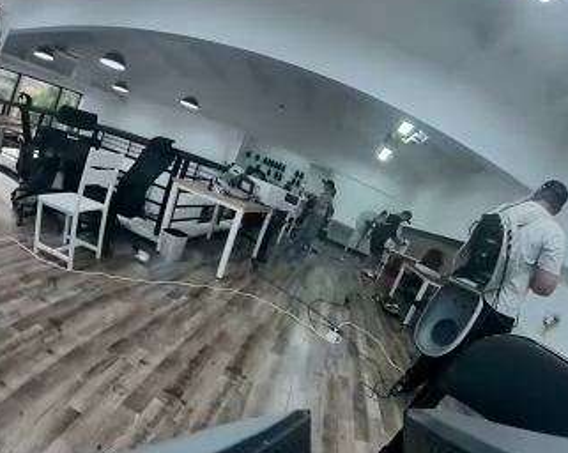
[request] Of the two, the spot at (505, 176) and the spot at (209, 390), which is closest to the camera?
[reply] spot at (209, 390)
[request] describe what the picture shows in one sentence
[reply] A tilted wide-angle view of a bright workspace with a wood-look floor, tables, chairs, loose cables and a few people, with gripper parts at the bottom edge.
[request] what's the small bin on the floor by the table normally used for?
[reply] It's normally used for holding trash.
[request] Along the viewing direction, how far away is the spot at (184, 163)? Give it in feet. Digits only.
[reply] 10.1
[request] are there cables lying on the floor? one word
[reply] Yes
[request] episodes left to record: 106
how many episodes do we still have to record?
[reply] 106 episodes
